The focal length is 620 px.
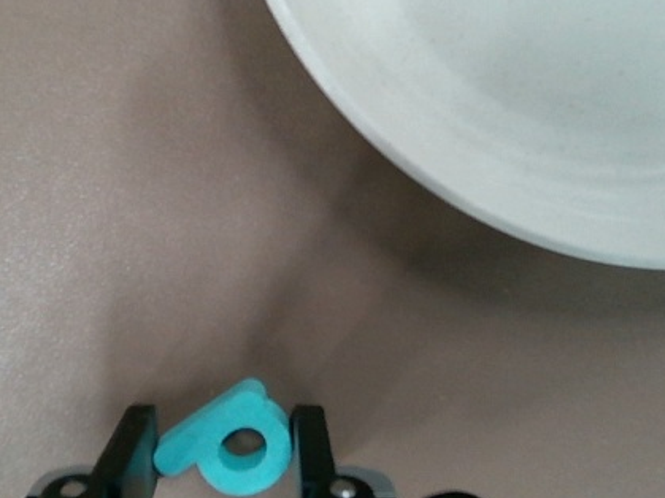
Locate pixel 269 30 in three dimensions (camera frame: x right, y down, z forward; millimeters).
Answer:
(-15, -53, 146)

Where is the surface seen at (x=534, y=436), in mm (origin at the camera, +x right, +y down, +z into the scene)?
(52, 49, 169)

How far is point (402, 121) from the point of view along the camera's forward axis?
13.3 cm

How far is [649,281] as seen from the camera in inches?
6.57

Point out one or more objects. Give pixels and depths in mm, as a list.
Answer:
- beige plate (521, 43): 146 mm

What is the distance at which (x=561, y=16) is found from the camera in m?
0.147

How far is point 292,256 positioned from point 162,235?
3.3 centimetres

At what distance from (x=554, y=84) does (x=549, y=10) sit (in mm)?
17

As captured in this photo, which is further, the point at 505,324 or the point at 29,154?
the point at 505,324

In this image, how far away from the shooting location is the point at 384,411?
0.163m

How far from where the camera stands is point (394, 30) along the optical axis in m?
0.138

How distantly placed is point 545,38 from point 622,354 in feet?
0.274

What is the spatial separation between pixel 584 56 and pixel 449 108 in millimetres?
36

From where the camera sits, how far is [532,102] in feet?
0.485

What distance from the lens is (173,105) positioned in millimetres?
146

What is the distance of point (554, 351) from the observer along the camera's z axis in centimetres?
16.6

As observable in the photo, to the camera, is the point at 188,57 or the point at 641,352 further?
the point at 641,352
